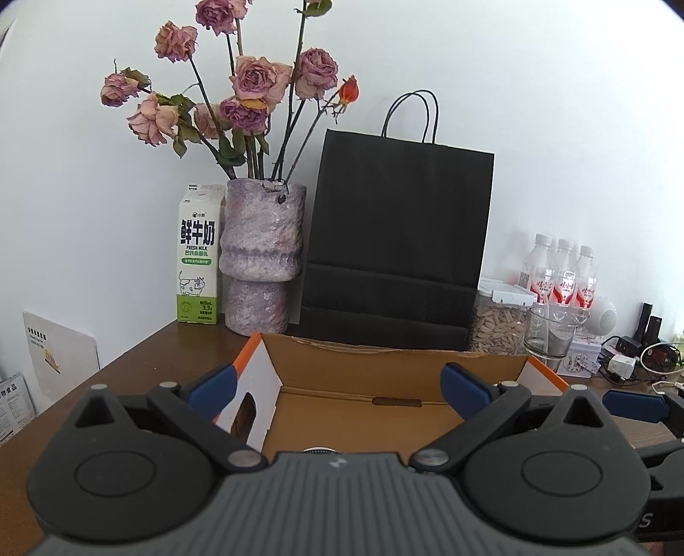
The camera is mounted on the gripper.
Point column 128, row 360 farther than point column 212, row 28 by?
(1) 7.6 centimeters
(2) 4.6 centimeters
1
